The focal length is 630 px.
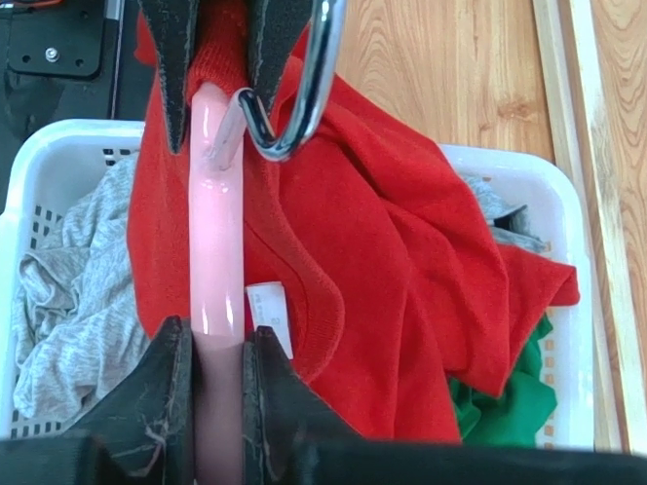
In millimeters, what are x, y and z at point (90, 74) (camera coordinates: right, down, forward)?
(-176, -127, 458)

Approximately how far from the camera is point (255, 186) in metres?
0.154

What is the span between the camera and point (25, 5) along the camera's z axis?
45.3 cm

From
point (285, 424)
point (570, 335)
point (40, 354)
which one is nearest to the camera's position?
point (285, 424)

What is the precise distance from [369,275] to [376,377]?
5.2 centimetres

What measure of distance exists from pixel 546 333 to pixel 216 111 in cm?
32.4

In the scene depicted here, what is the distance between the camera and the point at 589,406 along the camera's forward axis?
0.388 metres

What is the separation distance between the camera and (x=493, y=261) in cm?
37.5

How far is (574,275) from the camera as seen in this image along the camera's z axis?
38.2 cm

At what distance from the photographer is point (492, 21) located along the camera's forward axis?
54.5cm

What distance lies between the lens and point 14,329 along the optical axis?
33.1 centimetres

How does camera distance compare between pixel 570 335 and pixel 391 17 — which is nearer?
pixel 570 335

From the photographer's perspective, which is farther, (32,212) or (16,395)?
(32,212)

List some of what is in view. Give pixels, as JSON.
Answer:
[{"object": "hanger", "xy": [215, 255]}]

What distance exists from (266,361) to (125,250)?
239 mm

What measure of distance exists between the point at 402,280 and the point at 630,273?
0.277m

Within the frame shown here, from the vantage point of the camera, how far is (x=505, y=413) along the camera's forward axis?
1.222 ft

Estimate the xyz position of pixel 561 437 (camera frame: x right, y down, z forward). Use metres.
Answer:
(0.137, 0.115, 0.386)
